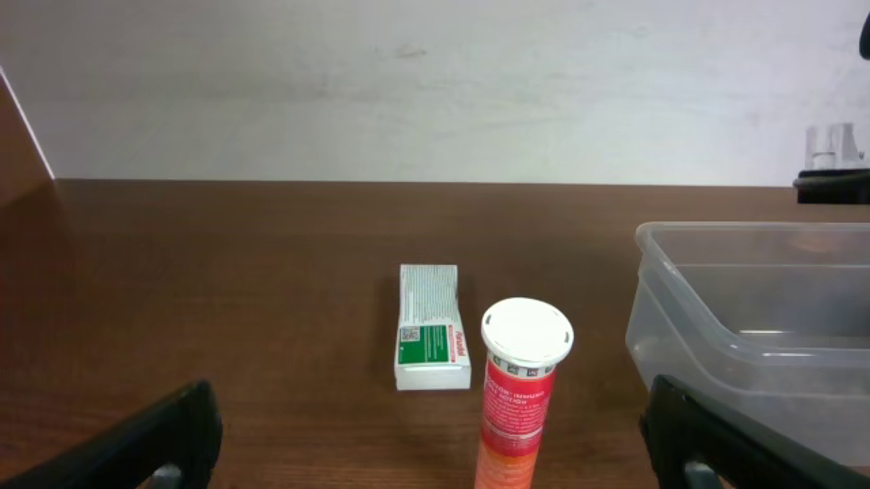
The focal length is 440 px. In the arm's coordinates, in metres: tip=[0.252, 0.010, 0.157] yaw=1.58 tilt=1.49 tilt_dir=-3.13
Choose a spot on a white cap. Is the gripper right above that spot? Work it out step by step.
White cap: at (526, 330)
Going straight down, the gripper lands: below the picture
Offset right in the picture ≈ 0.035 m
Offset up in the picture ≈ 0.059 m
Picture right, in the arm's axes = (cos(yaw), sin(yaw)) = (cos(1.58), sin(1.58)) = (-0.009, 1.000)
Picture up, in the arm's axes = (-sin(yaw), cos(yaw)) = (-1.000, -0.009)
Move = offset right × picture right + offset up × picture up = 0.035 × (-0.009, 1.000) + 0.059 × (-1.000, -0.009) = (-0.059, 0.034) m
New position = tip + move = (0.252, 0.010) + (-0.059, 0.034) = (0.193, 0.044) m
Length of the move = √((-0.059)² + 0.034²) = 0.068 m
Lined up (within 0.02 m)? 0.068 ≥ 0.02, so no
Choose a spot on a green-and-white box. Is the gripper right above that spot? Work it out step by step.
Green-and-white box: at (432, 364)
Going straight down, the gripper lands: below the picture
Offset right in the picture ≈ 0.000 m
Offset up in the picture ≈ 0.148 m
Picture right, in the arm's axes = (cos(yaw), sin(yaw)) = (cos(1.58), sin(1.58)) = (-0.009, 1.000)
Picture up, in the arm's axes = (-sin(yaw), cos(yaw)) = (-1.000, -0.009)
Move = offset right × picture right + offset up × picture up = 0.000 × (-0.009, 1.000) + 0.148 × (-1.000, -0.009) = (-0.148, -0.001) m
New position = tip + move = (0.252, 0.010) + (-0.148, -0.001) = (0.104, 0.009) m
Length of the move = √((-0.148)² + (-0.001)²) = 0.148 m
Lined up (within 0.02 m)? 0.148 ≥ 0.02, so no
